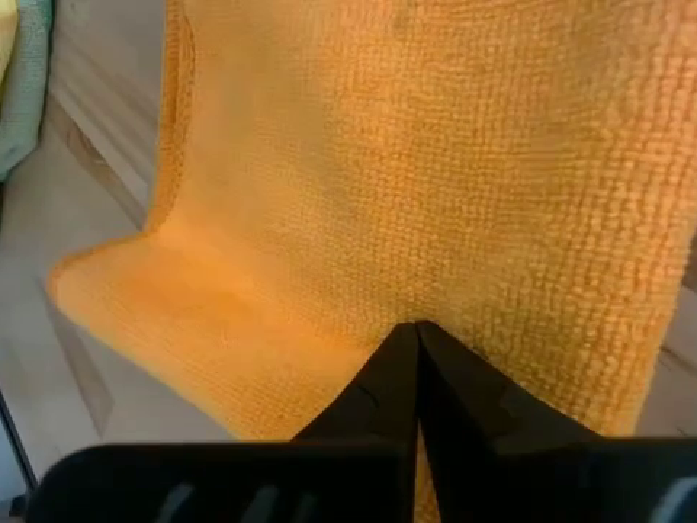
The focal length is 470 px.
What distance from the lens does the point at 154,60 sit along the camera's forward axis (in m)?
0.155

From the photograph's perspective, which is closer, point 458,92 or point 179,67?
point 458,92

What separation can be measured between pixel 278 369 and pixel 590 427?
0.076 metres

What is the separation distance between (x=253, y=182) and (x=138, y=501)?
0.365 ft

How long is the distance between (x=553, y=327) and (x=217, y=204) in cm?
10.9

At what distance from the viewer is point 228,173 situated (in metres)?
0.147

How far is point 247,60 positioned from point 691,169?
115mm

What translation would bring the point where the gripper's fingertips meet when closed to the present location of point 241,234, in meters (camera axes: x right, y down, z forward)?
(-0.049, -0.027, 0.036)

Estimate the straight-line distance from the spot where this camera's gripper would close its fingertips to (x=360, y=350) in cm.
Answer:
1.7

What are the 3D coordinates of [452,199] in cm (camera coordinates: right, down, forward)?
(2.2, -1.3, 9.9)

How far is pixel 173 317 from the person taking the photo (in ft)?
0.481

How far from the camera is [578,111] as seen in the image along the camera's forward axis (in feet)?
0.259

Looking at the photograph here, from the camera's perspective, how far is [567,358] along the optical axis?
0.266ft

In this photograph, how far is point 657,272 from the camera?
0.070 meters

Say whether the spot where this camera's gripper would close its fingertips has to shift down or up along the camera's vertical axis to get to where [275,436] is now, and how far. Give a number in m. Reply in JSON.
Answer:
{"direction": "down", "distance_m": 0.024}

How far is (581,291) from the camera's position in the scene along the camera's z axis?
3.06 inches

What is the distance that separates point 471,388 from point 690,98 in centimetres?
5.4

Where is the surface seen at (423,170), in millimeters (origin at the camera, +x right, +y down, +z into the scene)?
(17, -20, 103)

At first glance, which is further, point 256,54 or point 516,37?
point 256,54

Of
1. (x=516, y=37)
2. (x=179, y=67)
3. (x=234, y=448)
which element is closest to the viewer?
(x=234, y=448)

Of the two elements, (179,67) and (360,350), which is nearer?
(360,350)

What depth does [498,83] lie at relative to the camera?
0.304 feet

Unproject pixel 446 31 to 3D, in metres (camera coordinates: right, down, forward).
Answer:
(0.021, -0.049, 0.099)

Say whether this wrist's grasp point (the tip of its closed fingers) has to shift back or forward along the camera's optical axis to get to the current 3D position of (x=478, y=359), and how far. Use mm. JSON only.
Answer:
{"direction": "back", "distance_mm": 26}

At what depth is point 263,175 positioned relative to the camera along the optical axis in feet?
0.447

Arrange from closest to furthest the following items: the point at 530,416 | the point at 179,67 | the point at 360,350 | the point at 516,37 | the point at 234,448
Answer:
the point at 234,448 < the point at 530,416 < the point at 516,37 < the point at 360,350 < the point at 179,67

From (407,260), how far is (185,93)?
98 mm
